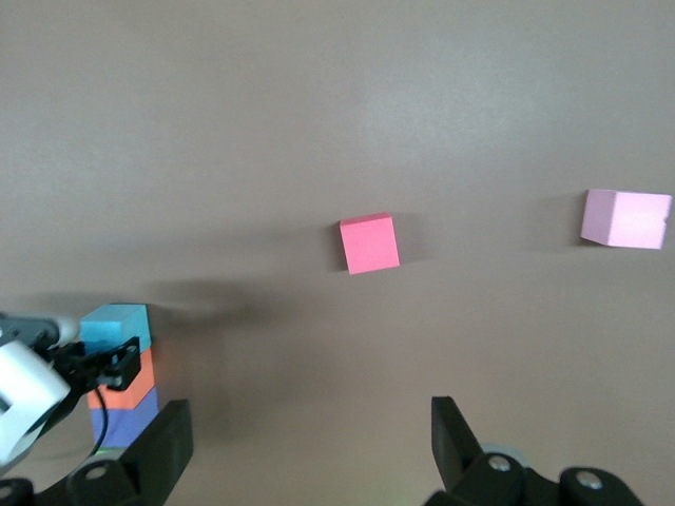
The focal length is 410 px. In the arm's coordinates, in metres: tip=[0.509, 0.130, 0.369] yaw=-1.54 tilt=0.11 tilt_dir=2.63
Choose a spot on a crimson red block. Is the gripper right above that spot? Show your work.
Crimson red block: pixel (368, 244)
Going straight down, the gripper lands at: (343, 249)
Offset right in the image: about 0.029 m
Offset up in the image: about 0.006 m
Image right, in the arm's axes = (cos(yaw), sin(yaw)) = (cos(-1.54), sin(-1.54)) = (0.031, -1.000)
Image up, in the arm's axes = (-sin(yaw), cos(yaw)) = (1.000, 0.031)
Move = offset right * image right + offset up * image up = 0.029 * (0.031, -1.000) + 0.006 * (1.000, 0.031) = (0.007, -0.029) m
Target = tip + move = (0.509, 0.130) + (0.007, -0.029) = (0.516, 0.101) m
Length of the move = sqrt(0.007^2 + (-0.029)^2) = 0.030 m
Lined up (within 0.02 m)? 0.030 >= 0.02, so no
